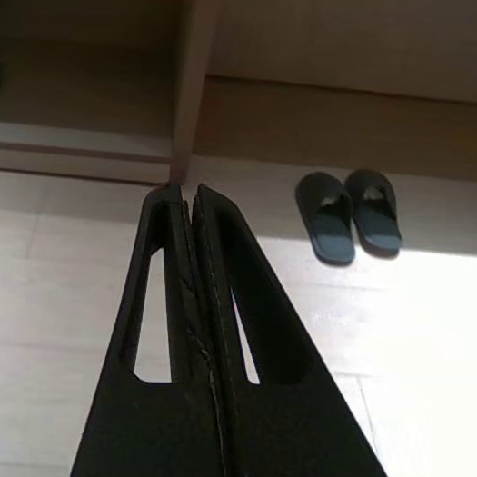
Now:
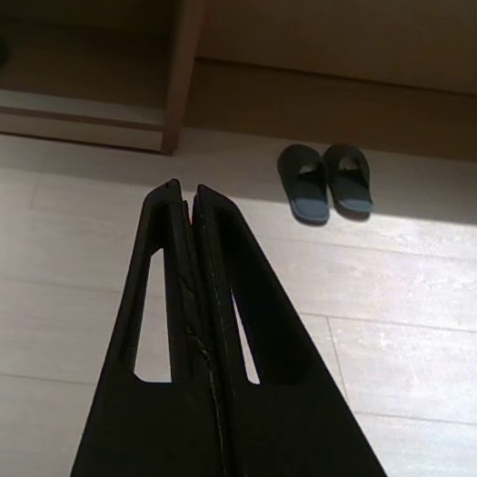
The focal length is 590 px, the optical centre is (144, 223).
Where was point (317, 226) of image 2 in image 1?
[342, 267]
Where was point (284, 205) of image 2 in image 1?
[305, 243]
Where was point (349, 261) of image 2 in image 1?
[379, 307]
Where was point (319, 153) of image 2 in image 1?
[340, 180]
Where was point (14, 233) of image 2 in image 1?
[9, 288]
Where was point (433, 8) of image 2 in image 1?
[459, 17]
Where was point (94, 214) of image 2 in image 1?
[97, 261]
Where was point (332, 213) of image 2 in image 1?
[357, 251]
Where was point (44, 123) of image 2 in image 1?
[42, 157]
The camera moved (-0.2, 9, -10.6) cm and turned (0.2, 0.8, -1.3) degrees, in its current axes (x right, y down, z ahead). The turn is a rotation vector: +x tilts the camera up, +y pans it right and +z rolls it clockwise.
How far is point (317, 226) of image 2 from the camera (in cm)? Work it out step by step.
Match in image 1: (342, 267)
Lens distortion: small
Corrected for the turn = (342, 267) rotated by (-0.2, -0.8, 1.3) degrees = (332, 273)
Shift in y = 273 - 226 = 47 px
Pixels from centre = 273 - 223 = 50 px
Depth = (focal length × move down - pixels from centre × move ahead) / shift = (590 × 9 - 50 × (-10.6)) / 47 = (5310 - (-530)) / 47 = 5840 / 47 = 124.3 cm
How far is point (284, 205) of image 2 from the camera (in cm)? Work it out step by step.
Match in image 1: (305, 243)
Lens distortion: small
Corrected for the turn = (305, 243) rotated by (-0.2, -0.8, 1.3) degrees = (296, 249)
Shift in y = 249 - 205 = 44 px
Pixels from centre = 249 - 223 = 26 px
Depth = (focal length × move down - pixels from centre × move ahead) / shift = (590 × 9 - 26 × (-10.6)) / 44 = (5310 - (-275.6)) / 44 = 5585.6 / 44 = 126.9 cm
